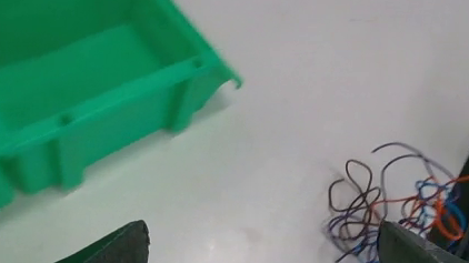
The gripper needs to line up with the green tray seen at column 52, row 54; what side-to-side move does that take? Answer in a sentence. -> Measured sideways from the fingers, the position of the green tray seen at column 52, row 54 is 160 mm to the left.
Along the approach axis only, how far from the fingertips to the green tray seen at column 52, row 54? Answer in a sentence. -> In the gripper's forward direction, the gap from the tips to the green tray seen at column 52, row 54 measures 200 mm.
